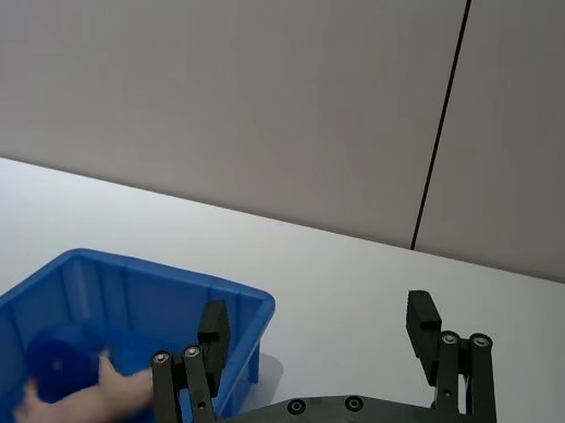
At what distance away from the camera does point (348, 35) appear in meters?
0.454

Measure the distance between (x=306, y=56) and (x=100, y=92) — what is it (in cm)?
29.2

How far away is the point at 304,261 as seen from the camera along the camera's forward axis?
48.8 cm

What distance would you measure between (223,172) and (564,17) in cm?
41.4

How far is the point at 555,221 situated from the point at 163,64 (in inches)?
19.62

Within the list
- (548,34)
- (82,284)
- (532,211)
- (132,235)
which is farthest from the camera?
(132,235)

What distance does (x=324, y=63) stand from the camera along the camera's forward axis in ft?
1.559

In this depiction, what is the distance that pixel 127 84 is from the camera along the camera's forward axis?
0.566 metres

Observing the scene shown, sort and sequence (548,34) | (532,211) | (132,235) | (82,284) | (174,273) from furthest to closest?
(132,235), (532,211), (548,34), (82,284), (174,273)

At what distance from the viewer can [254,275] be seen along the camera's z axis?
1.513 feet

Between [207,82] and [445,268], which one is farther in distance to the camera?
[207,82]

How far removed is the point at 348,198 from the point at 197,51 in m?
0.257

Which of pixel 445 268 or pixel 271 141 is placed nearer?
pixel 445 268

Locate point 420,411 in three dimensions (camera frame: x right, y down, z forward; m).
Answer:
(0.036, 0.052, 0.111)

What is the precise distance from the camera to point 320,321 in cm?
40.5

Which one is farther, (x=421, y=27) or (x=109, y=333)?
(x=421, y=27)

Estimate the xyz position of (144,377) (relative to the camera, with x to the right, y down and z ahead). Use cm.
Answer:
(-9.4, 11.3, 29.9)

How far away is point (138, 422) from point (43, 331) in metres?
0.095

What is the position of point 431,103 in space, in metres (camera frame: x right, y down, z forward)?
(0.162, -0.117, 0.454)

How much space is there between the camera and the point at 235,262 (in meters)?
0.479

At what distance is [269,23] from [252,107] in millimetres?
99

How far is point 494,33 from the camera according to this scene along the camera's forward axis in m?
0.407

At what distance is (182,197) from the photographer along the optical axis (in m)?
0.611
